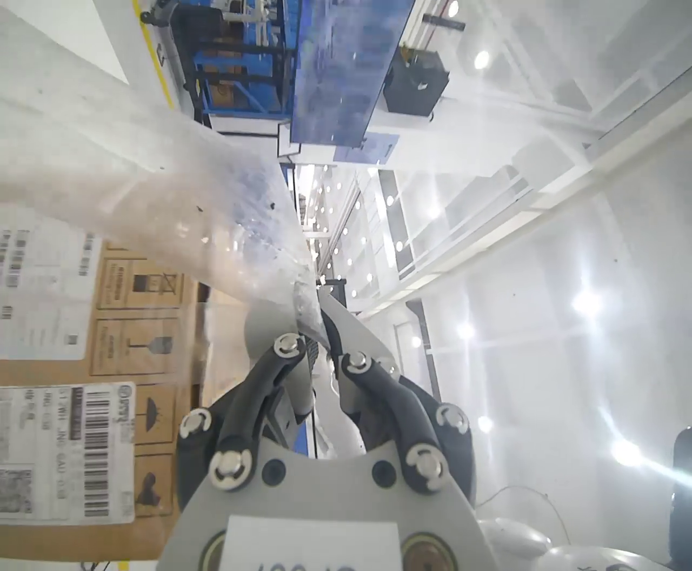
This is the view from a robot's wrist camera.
The estimated depth of point (358, 10) from the camera is 5.7 feet.
Comparing how far point (572, 264) and point (326, 8) are from the camera, the nearer is point (326, 8).
Point (575, 431) lies at roughly 12.2 feet from the camera.
